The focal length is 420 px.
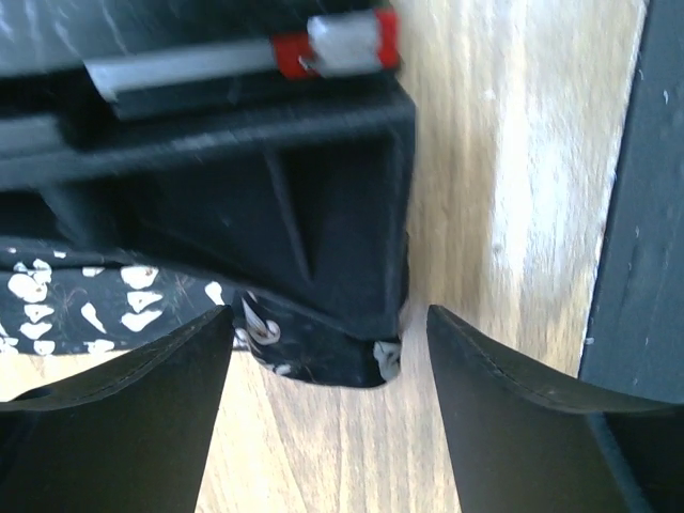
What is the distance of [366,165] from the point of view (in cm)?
7.8

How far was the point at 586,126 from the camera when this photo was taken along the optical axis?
0.125m

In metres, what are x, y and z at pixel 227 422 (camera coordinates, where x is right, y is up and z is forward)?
(-0.056, -0.077, 0.199)

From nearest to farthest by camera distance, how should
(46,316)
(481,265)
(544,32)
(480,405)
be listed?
(480,405)
(544,32)
(481,265)
(46,316)

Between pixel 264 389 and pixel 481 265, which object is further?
pixel 264 389

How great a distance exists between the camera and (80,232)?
0.242 feet

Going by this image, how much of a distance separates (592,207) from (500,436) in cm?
9.0

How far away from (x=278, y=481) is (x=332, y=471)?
0.101 ft

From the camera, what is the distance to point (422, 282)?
0.154m

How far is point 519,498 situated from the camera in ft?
0.236

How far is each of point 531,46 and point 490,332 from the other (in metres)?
0.097

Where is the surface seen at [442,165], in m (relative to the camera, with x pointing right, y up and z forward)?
(0.032, 0.032, 0.137)

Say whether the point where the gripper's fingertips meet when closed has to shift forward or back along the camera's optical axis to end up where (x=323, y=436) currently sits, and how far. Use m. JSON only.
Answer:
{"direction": "forward", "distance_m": 0.043}

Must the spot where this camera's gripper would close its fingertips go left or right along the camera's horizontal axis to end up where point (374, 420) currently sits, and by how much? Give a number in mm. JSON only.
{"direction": "right", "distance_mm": 19}

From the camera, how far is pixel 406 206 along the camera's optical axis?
8.2cm

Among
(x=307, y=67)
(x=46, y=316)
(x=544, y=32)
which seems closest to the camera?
(x=307, y=67)

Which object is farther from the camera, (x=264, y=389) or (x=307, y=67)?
(x=264, y=389)

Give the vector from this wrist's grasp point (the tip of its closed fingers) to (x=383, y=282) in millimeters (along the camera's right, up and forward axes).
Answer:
(16, 14, -48)

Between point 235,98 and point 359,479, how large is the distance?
18.7cm

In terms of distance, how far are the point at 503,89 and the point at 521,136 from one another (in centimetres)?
1.5

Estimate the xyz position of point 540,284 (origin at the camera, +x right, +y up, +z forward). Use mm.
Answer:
(69, -8, 147)

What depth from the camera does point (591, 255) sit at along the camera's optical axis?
140 millimetres

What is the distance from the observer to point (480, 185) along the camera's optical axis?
137 millimetres

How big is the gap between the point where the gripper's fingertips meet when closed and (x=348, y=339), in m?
0.028

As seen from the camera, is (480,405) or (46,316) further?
(46,316)

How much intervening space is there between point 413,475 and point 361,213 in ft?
0.503

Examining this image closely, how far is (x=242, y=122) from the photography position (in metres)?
0.064
